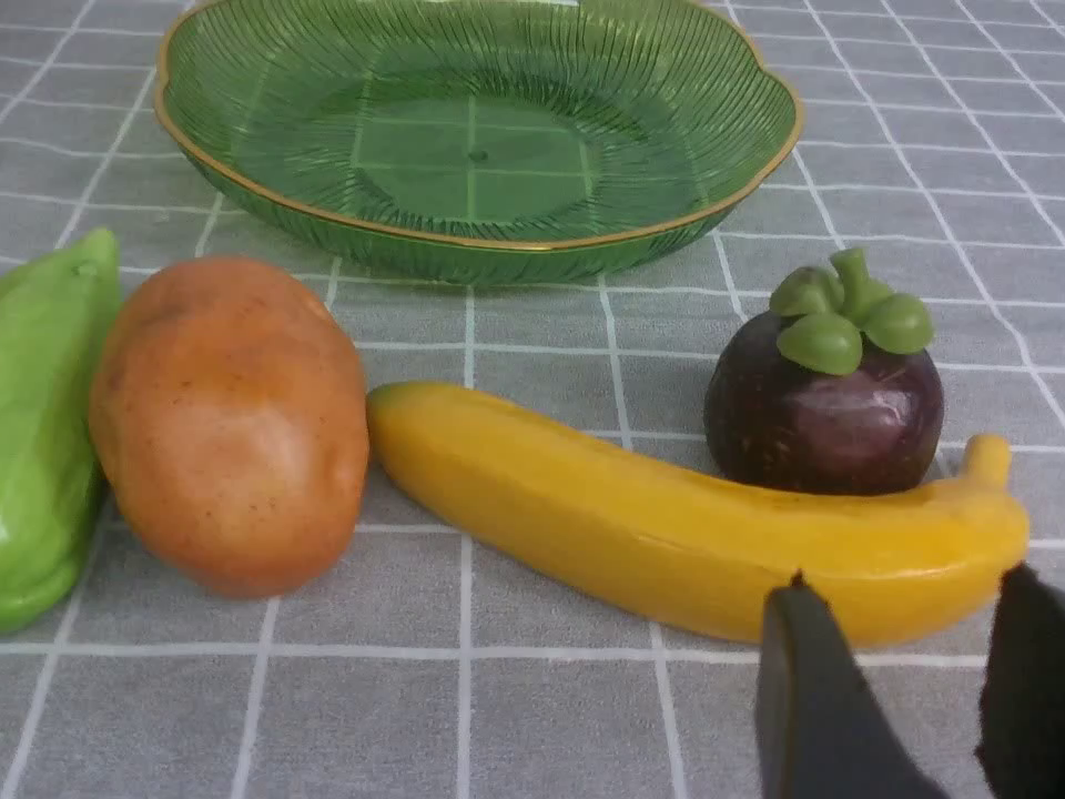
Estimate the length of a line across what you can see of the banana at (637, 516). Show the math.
Actual size ≈ 15.5 cm
Edges: (408, 495), (1022, 553)
Apparent size = √((1022 - 408)² + (553 - 495)²) = 617 px
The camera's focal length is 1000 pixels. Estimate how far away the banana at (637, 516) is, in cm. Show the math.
Distance from the camera = focal length · actual size / apparent size = 1000 · 15.5 / 617 = 25.1 cm
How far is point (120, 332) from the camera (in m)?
0.240
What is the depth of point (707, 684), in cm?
24.9
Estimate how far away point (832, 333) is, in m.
0.253
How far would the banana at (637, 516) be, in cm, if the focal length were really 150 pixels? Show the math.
Distance from the camera = focal length · actual size / apparent size = 150 · 15.5 / 617 = 3.8 cm
